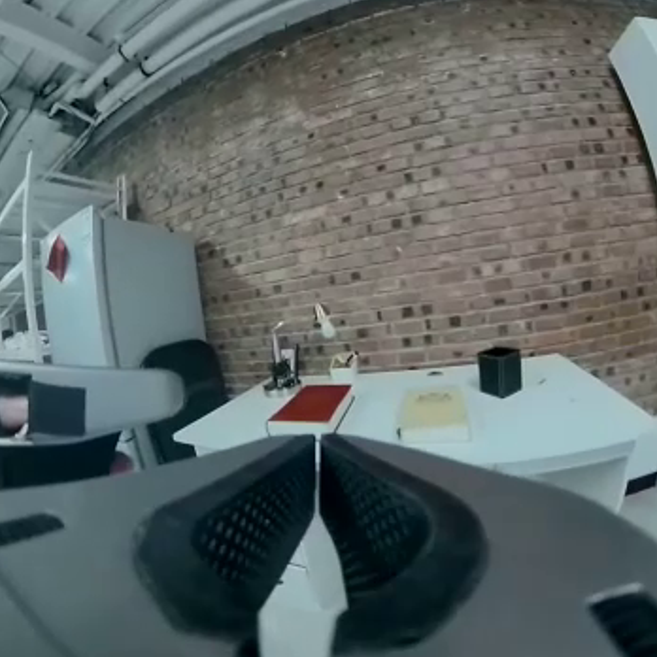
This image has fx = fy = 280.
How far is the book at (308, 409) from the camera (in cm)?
75.8
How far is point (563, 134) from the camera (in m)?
0.813
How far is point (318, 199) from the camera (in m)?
1.172
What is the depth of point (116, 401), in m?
0.098
